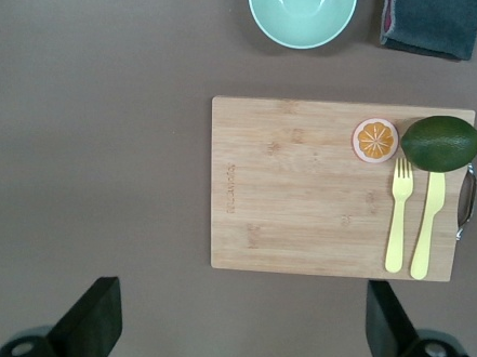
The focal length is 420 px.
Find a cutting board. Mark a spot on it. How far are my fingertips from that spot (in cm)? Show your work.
Where the fingertips would meet: at (247, 290), depth ≈ 16.4 cm
Cutting board: at (294, 190), depth ≈ 54.9 cm
Forward = object depth − fingertip depth = 54.9 − 16.4 = 38.5 cm
Right of the fingertips ≈ 3.6 cm
Down from the fingertips ≈ 0.9 cm
Distance = √(forward² + right² + down²) = √(38.5² + 3.6² + 0.9²) = 38.7 cm
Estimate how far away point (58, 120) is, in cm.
55.9
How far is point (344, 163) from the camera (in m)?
0.537
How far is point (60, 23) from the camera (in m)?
0.532
